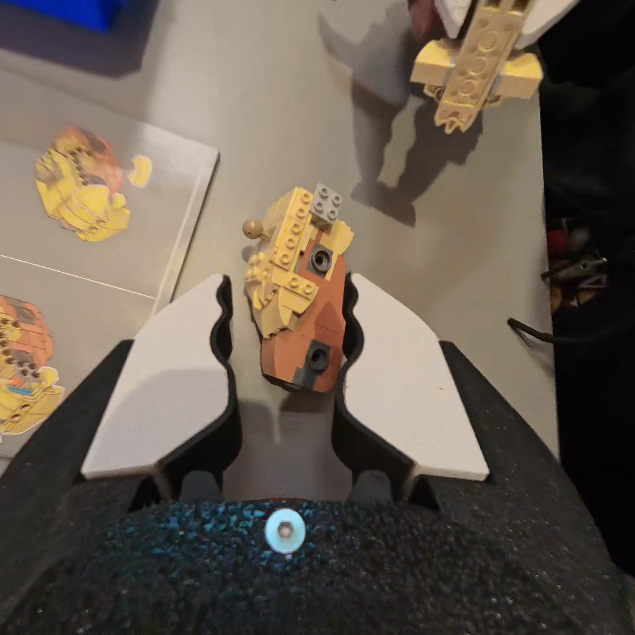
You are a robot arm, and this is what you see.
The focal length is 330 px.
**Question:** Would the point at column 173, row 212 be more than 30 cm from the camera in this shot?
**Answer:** no

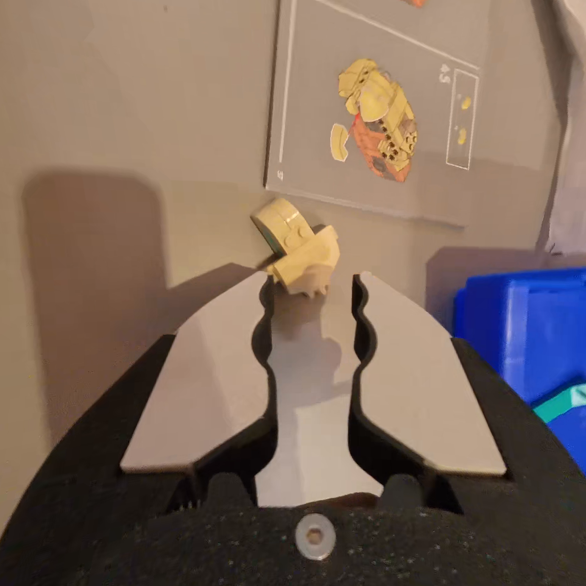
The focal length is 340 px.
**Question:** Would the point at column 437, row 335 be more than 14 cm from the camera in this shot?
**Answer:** no

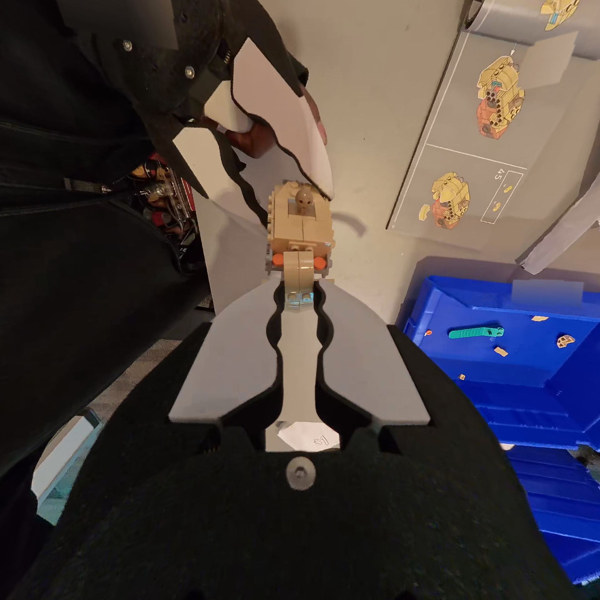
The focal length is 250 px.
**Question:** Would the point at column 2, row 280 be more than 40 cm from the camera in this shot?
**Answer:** no

